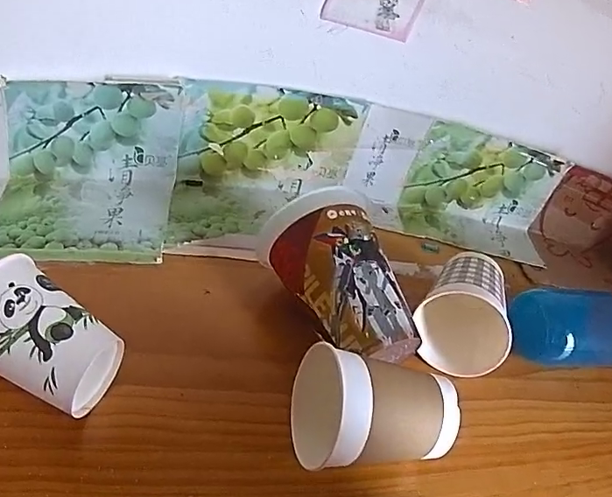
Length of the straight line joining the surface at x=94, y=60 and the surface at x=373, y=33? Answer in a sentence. The direct distance between the surface at x=94, y=60 and the surface at x=373, y=33 works out to 22.2cm.
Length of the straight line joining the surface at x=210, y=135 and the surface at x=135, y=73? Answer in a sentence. The direct distance between the surface at x=210, y=135 and the surface at x=135, y=73 works out to 8.9cm.
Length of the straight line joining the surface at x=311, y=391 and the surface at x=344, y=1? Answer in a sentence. The direct distance between the surface at x=311, y=391 and the surface at x=344, y=1 works out to 29.7cm.
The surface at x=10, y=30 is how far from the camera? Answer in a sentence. The distance from the camera to the surface at x=10, y=30 comes out to 36.4cm.
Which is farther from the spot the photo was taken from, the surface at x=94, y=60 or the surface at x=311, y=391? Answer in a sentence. Checking the surface at x=94, y=60 against the surface at x=311, y=391, the farther from the camera turns out to be the surface at x=94, y=60.
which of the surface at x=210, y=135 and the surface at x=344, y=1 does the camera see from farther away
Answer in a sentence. In this photo, of the surface at x=210, y=135 and the surface at x=344, y=1, the more distant one is the surface at x=210, y=135.
